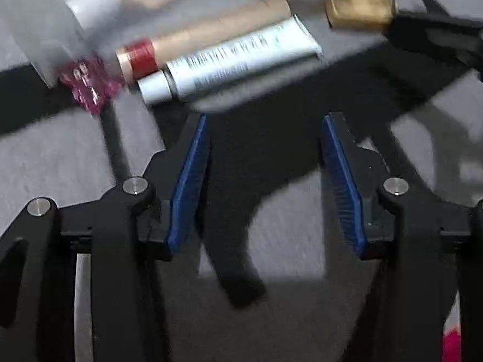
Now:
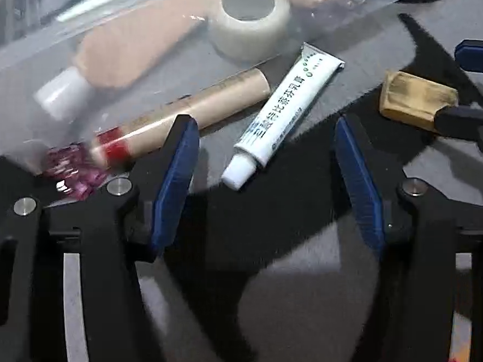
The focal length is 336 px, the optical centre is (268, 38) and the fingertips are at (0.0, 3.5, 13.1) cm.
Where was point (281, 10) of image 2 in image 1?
out of view
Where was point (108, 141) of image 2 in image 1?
[134, 50]
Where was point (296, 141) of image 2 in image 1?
[313, 74]
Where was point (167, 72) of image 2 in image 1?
[196, 2]
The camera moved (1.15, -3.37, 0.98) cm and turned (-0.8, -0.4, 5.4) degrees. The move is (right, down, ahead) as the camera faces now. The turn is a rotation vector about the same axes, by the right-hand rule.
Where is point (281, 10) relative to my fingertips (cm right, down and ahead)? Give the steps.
In image 1: out of view, so can't triangulate
Depth: about 14.2 cm
Right of the camera = (x - centre x) * depth / focal length = (281 - 268) * 14.2 / 336 = 0.5 cm
Down from the camera = (y - centre y) * depth / focal length = (10 - 38) * 14.2 / 336 = -1.2 cm
Offset = (right, down, depth) - fingertips = (0.5, -1.2, 14.2) - (0.0, 3.5, 13.1) = (0.5, -4.7, 1.1) cm
Would the fingertips close on that exact spot? no
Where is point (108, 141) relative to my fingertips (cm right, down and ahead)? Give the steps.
In image 1: (134, 50)
Lens distortion: too large to triangulate
Depth: about 12.0 cm
Right of the camera: about -6.4 cm
Down from the camera: about 4.2 cm
Offset = (right, down, depth) - fingertips = (-6.4, 4.2, 12.0) - (0.0, 3.5, 13.1) = (-6.4, 0.7, -1.1) cm
Would the fingertips close on that exact spot? no
